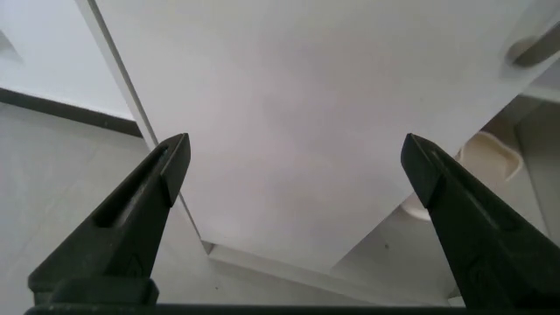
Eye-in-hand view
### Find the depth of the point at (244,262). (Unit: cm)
Roughly 64.0 cm from the viewpoint.

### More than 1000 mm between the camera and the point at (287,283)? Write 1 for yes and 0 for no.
0

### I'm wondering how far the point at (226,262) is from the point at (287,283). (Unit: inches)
Straight line: 5.7 in.

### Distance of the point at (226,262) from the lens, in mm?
Maybe 638 mm.

